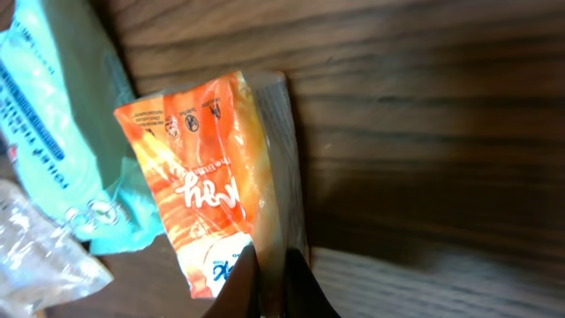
[request] Quick one: depth of point (288, 164)?
A: 0.05 metres
B: 0.09 metres
[reply] B
[request] Tell me the distance from the viewpoint to point (77, 45).
A: 0.17 metres
B: 0.10 metres
C: 0.06 metres
[reply] B
[request] Find the distance between point (77, 45) and point (288, 164).
A: 0.13 metres
B: 0.06 metres
C: 0.09 metres
[reply] C
[request] How far into the scene is point (341, 64), counting from the camera?
A: 0.15 metres
B: 0.28 metres
C: 0.08 metres
D: 0.04 metres
[reply] C
